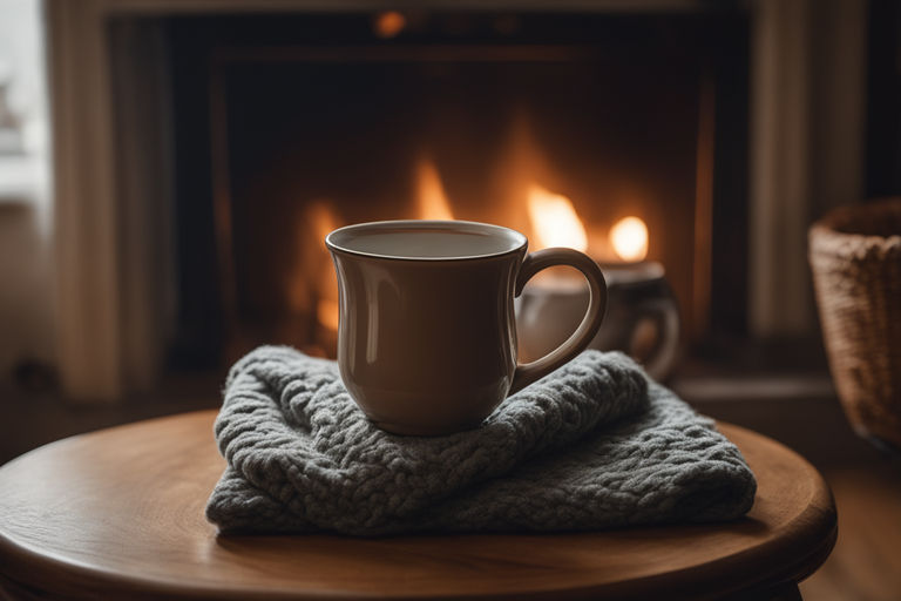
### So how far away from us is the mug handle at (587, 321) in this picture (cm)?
The camera is 73 cm from the mug handle at (587, 321).

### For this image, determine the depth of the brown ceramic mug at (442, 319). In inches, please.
About 27 in.

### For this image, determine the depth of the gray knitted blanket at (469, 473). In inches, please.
About 27 in from the camera.

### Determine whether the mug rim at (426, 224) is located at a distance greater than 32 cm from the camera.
Yes

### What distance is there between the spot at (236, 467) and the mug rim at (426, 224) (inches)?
Straight line: 6 in.

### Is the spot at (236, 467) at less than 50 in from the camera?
Yes

